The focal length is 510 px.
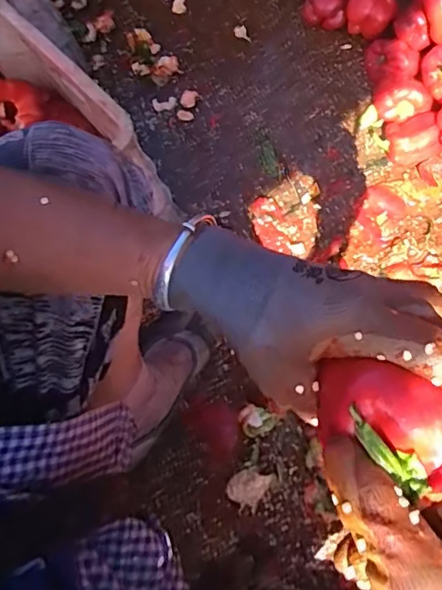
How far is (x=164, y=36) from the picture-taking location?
0.922 m

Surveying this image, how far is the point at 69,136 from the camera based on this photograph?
0.383 metres

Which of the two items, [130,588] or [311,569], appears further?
[311,569]

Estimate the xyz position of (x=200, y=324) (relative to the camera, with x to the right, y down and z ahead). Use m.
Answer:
(-0.022, 0.030, 0.740)

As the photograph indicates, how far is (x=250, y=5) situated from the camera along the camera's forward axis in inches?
36.44

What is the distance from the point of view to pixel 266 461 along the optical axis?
28.28 inches

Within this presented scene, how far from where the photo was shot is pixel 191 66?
3.002 feet

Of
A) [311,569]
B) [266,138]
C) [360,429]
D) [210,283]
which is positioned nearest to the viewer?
[360,429]

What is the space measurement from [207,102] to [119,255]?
2.193 ft

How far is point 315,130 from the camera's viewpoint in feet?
2.723

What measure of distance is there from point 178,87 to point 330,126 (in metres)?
0.293

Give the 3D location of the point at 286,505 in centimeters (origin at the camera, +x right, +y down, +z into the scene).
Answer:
(8.9, 24.5, 70.4)

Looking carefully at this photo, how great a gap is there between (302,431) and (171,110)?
565mm

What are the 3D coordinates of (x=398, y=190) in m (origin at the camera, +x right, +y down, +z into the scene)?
(0.279, -0.163, 0.759)

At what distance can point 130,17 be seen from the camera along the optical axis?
0.978 m

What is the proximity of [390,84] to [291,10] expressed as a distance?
0.975 feet

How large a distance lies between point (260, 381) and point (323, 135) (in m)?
0.632

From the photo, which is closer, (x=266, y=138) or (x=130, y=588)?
(x=130, y=588)

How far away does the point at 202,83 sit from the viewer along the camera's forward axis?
901 mm

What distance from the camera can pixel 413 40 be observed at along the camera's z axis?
0.754m

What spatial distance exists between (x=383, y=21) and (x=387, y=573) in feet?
2.774

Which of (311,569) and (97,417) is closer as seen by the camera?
(97,417)

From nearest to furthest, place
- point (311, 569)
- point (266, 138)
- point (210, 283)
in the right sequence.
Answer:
1. point (210, 283)
2. point (311, 569)
3. point (266, 138)
